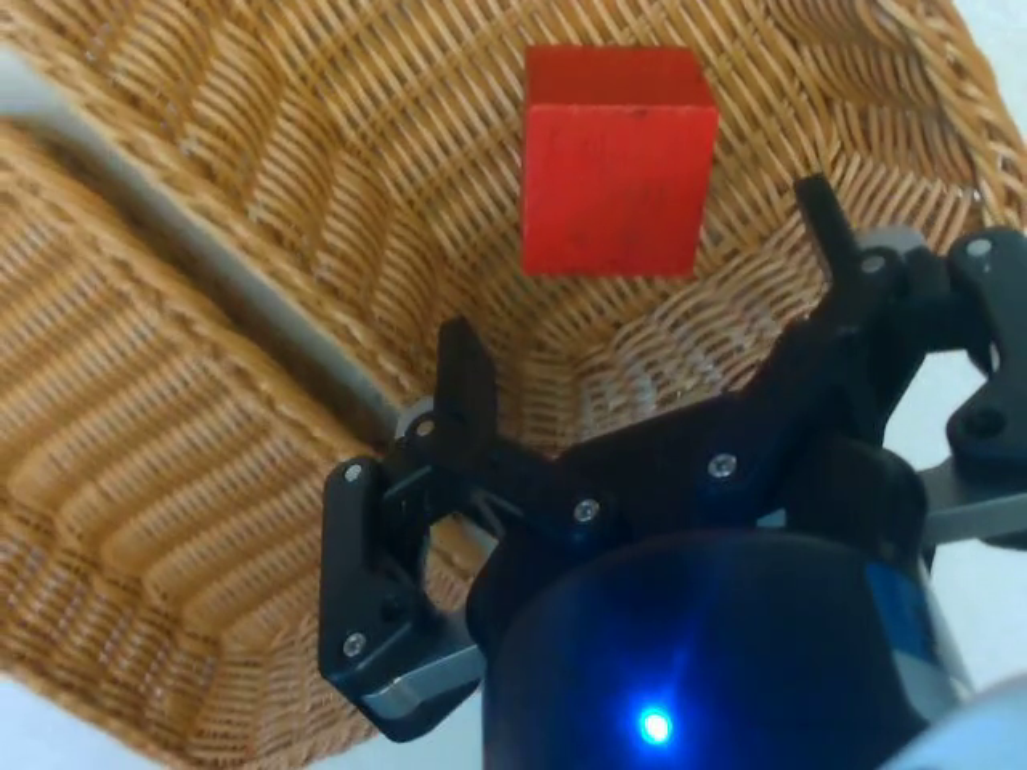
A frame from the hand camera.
- the red cube located at (618,119) width (real): 5.1 cm
- depth to the red cube located at (618,119): 25.5 cm
